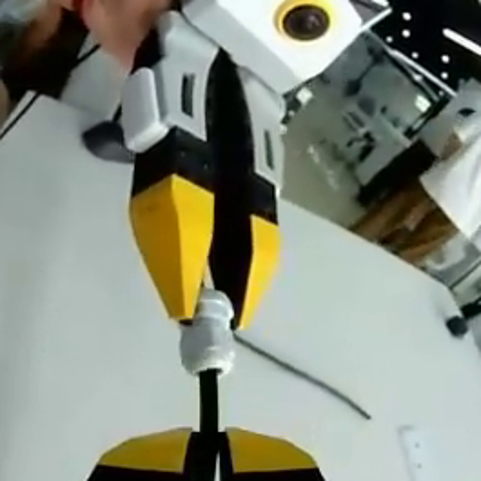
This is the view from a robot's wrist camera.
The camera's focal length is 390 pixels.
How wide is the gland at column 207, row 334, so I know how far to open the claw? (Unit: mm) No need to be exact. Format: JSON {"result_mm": 18}
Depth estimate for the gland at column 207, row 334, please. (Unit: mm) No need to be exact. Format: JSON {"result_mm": 123}
